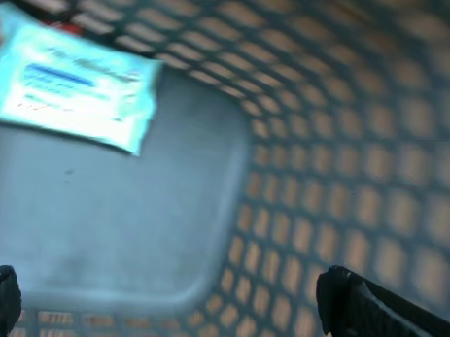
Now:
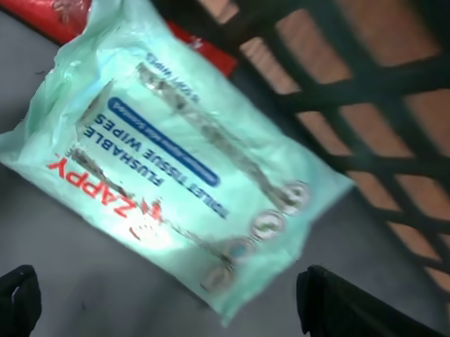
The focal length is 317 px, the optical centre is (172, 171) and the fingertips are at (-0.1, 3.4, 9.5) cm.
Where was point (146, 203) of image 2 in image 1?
[68, 107]
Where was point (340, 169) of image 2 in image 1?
[150, 56]
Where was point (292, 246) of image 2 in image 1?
[147, 102]
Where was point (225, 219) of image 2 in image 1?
[108, 100]
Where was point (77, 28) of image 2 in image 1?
out of view
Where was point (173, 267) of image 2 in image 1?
[96, 133]
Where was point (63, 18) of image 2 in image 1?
out of view
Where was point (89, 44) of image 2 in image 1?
[8, 45]
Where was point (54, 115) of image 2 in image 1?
[8, 83]
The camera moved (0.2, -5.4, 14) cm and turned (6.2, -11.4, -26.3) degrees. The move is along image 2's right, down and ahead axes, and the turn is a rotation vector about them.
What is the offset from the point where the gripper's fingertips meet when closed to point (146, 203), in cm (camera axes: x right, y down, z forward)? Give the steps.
In image 1: (68, 107)
Lens distortion: small
With the camera's turn undone = (68, 107) rotated by (-6.2, 11.4, 26.3) degrees = (163, 119)
Shift in y = 119 − 203 = -84 px
Pixels from centre = 119 − 171 = -52 px
Depth = (focal length × move down − pixels from centre × move ahead) ÷ shift = (317 × (-5.4) − (-52) × 14) ÷ (-84) = (-1711.8 − (-728)) ÷ (-84) = -983.8 ÷ (-84) = 11.7 cm
Right of the camera = (x − centre x) × depth ÷ focal length = (146 − 172) × 11.7 ÷ 317 = -1.0 cm
Down from the camera = (y − centre y) × depth ÷ focal length = (203 − 171) × 11.7 ÷ 317 = 1.2 cm
Offset = (right, down, depth) − fingertips = (-1.0, 1.2, 11.7) − (-0.1, 3.4, 9.5) = (-0.9, -2.2, 2.2) cm
Would the fingertips close on that exact spot? no
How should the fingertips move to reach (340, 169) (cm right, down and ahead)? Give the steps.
In image 1: (150, 56)
Lens distortion: small
With the camera's turn undone = (150, 56) rotated by (-6.2, 11.4, 26.3) degrees = (256, 107)
Shift in x = 256 − 340 = -84 px
Pixels from centre = 256 − 172 = 84 px
Depth = (focal length × move right − pixels from centre × move ahead) ÷ shift = (317 × 0.2 − 84 × 14) ÷ (-84) = (63.4 − 1176) ÷ (-84) = -1112.6 ÷ (-84) = 13.2 cm
Right of the camera = (x − centre x) × depth ÷ focal length = (340 − 172) × 13.2 ÷ 317 = 7.0 cm
Down from the camera = (y − centre y) × depth ÷ focal length = (169 − 171) × 13.2 ÷ 317 = -0.1 cm
Offset = (right, down, depth) − fingertips = (7.0, -0.1, 13.2) − (-0.1, 3.4, 9.5) = (7.1, -3.5, 3.7) cm
Would the fingertips close on that exact spot? no
